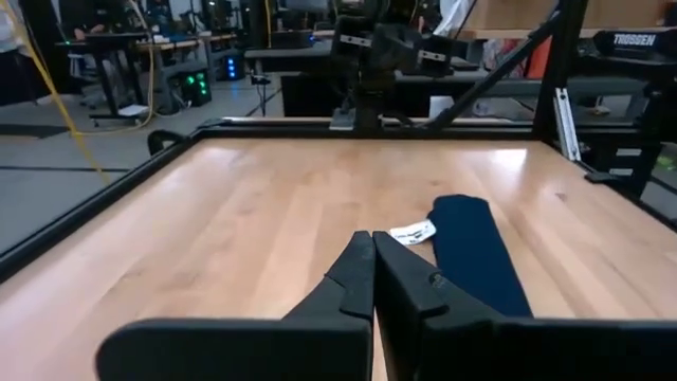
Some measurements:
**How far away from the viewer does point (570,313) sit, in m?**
0.289 metres

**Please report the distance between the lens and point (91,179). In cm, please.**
272.7 centimetres

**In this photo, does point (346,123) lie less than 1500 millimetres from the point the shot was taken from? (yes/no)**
yes

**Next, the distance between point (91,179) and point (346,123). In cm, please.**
282.3 centimetres

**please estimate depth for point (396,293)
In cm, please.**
7.7 centimetres

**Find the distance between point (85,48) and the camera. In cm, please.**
360.2 centimetres

